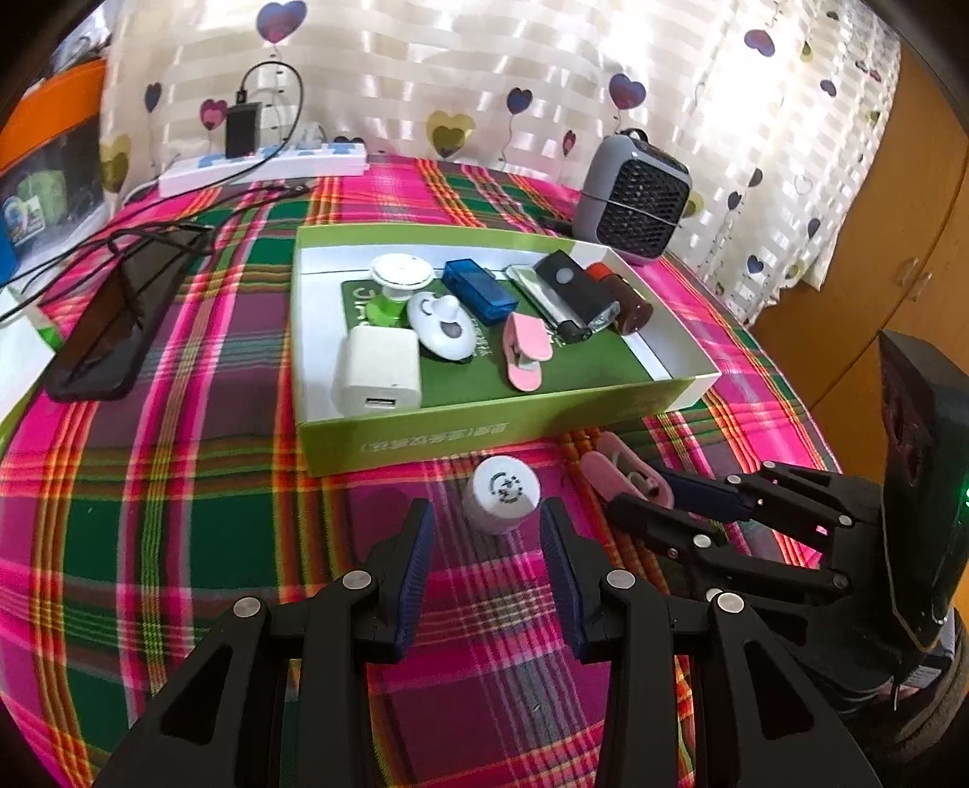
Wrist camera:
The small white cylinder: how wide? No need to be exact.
It's about 0.03 metres across.
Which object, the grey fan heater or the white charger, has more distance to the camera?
The grey fan heater, by depth.
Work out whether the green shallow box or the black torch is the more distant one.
I think the black torch.
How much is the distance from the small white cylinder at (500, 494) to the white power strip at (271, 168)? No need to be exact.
Roughly 0.41 metres in a straight line.
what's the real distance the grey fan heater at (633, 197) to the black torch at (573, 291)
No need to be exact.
About 0.16 metres.
